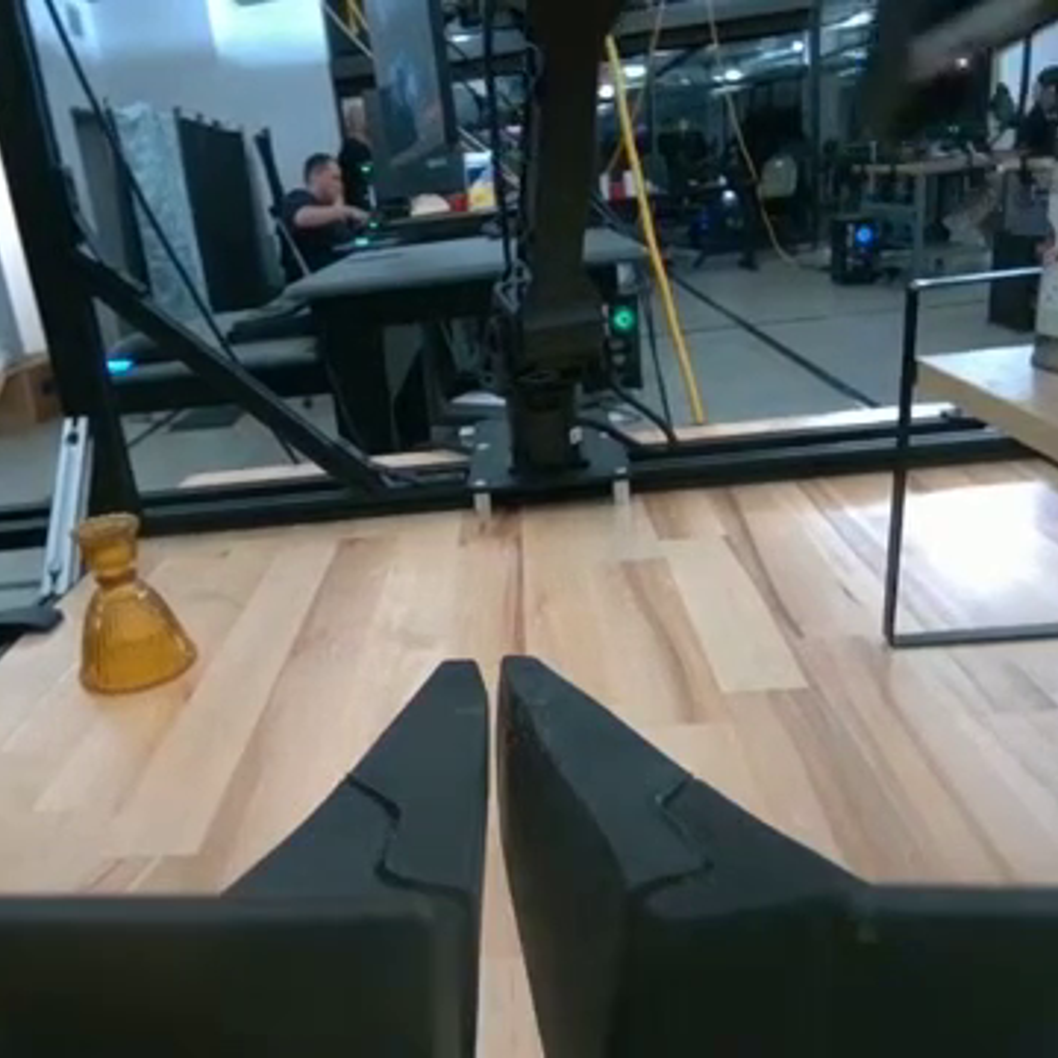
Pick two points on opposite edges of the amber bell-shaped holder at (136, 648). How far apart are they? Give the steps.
Real size ≈ 9.9 cm
Edges: (134, 515), (138, 688)
Size in the image = sqrt((138 - 134)^2 + (688 - 515)^2) = 173 px
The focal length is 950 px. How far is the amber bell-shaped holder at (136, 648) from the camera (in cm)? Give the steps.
Depth = focal length * real size / size in the image = 950 * 9.9 / 173 = 54.4 cm
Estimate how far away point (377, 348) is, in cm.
123.5
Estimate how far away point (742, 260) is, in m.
4.97
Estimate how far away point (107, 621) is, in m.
0.55
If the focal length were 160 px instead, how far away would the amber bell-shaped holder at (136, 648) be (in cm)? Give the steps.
Depth = focal length * real size / size in the image = 160 * 9.9 / 173 = 9.2 cm
